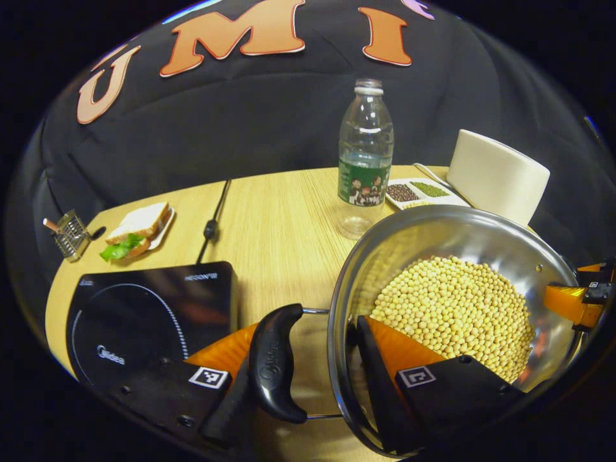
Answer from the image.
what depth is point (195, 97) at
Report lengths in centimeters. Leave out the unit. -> 30.6
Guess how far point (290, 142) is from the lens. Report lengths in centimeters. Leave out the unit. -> 43.8
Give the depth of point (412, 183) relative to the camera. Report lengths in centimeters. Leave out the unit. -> 37.8
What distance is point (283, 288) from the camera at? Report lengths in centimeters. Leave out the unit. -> 20.1
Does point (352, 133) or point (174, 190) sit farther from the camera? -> point (174, 190)
